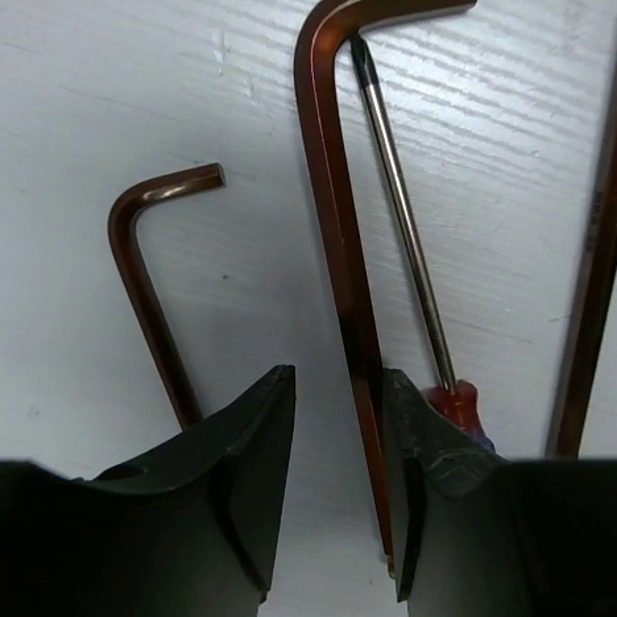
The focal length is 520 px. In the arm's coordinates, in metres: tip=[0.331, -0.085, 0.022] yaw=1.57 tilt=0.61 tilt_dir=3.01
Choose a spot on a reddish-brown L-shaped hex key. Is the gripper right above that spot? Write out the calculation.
Reddish-brown L-shaped hex key: pixel (334, 20)
Where the gripper would land: (335, 369)
Error right in the picture ≈ 0.001 m
Error up in the picture ≈ 0.092 m
Picture right, in the arm's axes = (cos(yaw), sin(yaw)) = (cos(1.57), sin(1.57)) = (0.001, 1.000)
Picture up, in the arm's axes = (-sin(yaw), cos(yaw)) = (-1.000, 0.001)
Move = error right × picture right + error up × picture up = 0.001 × (0.001, 1.000) + 0.092 × (-1.000, 0.001) = (-0.092, 0.001) m
Target = tip + move = (0.331, -0.085) + (-0.092, 0.001) = (0.239, -0.084) m
Distance to move = √((-0.092)² + 0.001²) = 0.092 m
Lined up (within 0.02 m)? 0.092 ≥ 0.02, so no
